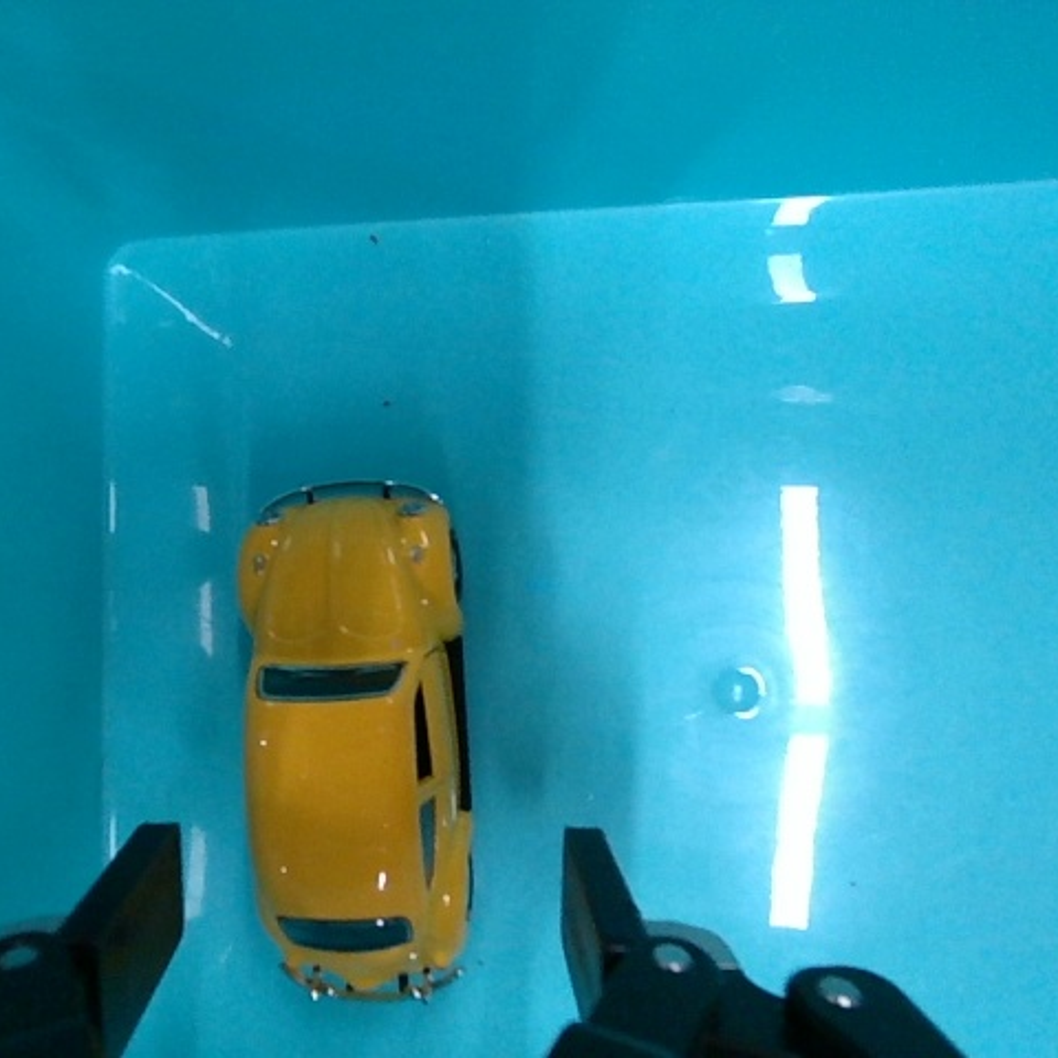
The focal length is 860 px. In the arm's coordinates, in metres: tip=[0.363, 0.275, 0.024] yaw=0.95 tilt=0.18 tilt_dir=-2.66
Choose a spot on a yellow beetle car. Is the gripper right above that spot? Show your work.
Yellow beetle car: pixel (355, 741)
Spot straight below the gripper: (372, 861)
Offset right in the picture ≈ -0.002 m
Offset up in the picture ≈ 0.024 m
Picture right, in the arm's axes = (cos(yaw), sin(yaw)) = (cos(0.95), sin(0.95)) = (0.582, 0.813)
Picture up, in the arm's axes = (-sin(yaw), cos(yaw)) = (-0.813, 0.582)
Move = offset right · picture right + offset up · picture up = -0.002 · (0.582, 0.813) + 0.024 · (-0.813, 0.582) = (-0.021, 0.012) m
Target = tip + move = (0.363, 0.275) + (-0.021, 0.012) = (0.342, 0.287) m
Distance to move = √((-0.021)² + 0.012²) = 0.024 m
Lined up (within 0.02 m)? 0.024 ≥ 0.02, so no
